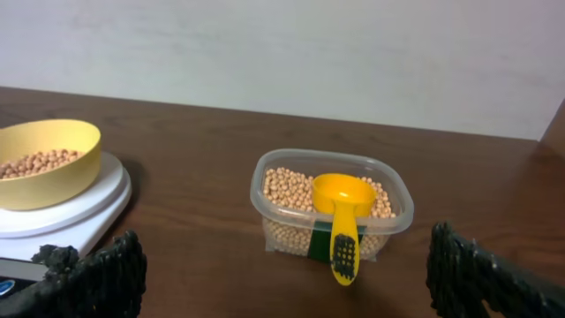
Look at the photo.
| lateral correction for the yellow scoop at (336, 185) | right |
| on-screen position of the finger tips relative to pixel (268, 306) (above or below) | above |
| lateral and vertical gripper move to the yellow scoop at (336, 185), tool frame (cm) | 6.2 to the right; 9.0 down |
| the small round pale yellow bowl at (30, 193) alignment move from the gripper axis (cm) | 22.2 to the left; 6.2 down |
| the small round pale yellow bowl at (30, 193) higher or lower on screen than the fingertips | higher |
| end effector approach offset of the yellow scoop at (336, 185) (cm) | 20.6 |
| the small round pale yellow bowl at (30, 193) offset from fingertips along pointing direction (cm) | 14.2 |
